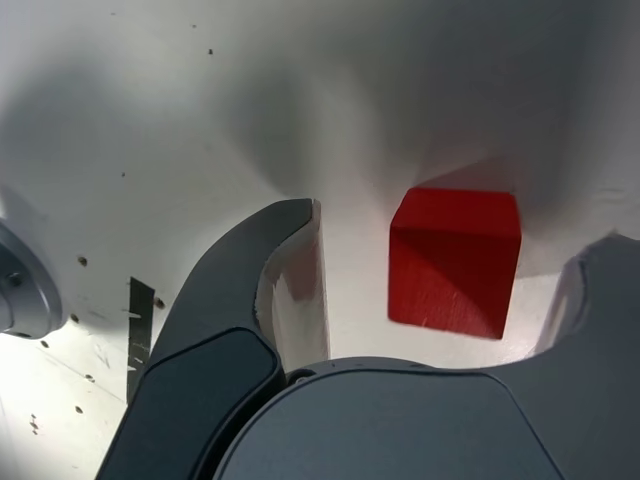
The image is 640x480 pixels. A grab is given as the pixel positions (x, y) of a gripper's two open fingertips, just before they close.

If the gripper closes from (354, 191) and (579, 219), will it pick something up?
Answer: Yes

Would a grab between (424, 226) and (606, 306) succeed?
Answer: No

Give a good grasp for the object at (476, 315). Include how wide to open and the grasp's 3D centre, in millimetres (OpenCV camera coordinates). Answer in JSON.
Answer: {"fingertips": [[375, 234], [541, 255]], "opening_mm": 63, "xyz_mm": [54, 1, 154]}

